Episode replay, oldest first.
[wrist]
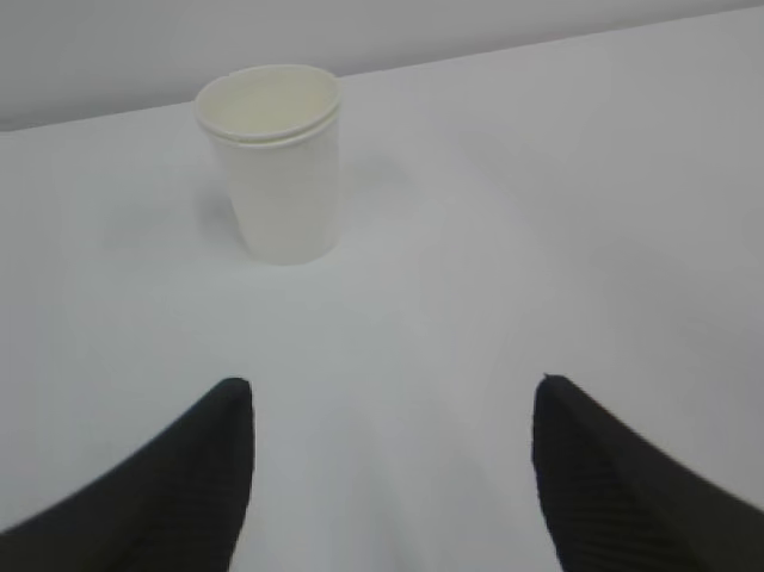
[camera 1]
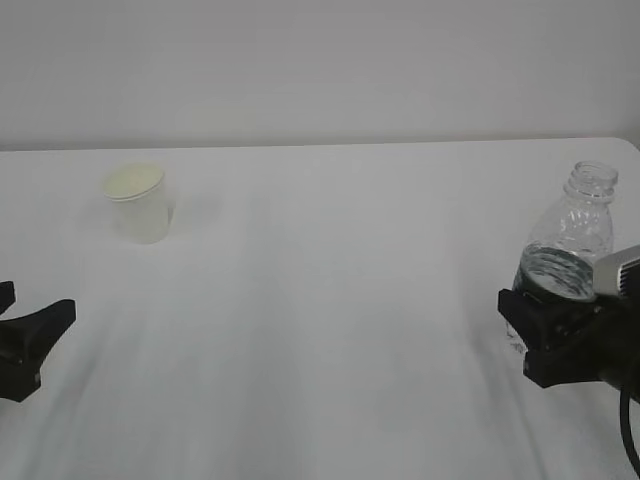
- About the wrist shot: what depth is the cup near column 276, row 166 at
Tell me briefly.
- 268 millimeters, roughly.
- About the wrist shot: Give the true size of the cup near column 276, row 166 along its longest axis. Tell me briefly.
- Looks like 102 millimeters.
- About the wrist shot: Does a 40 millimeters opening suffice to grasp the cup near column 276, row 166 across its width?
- no
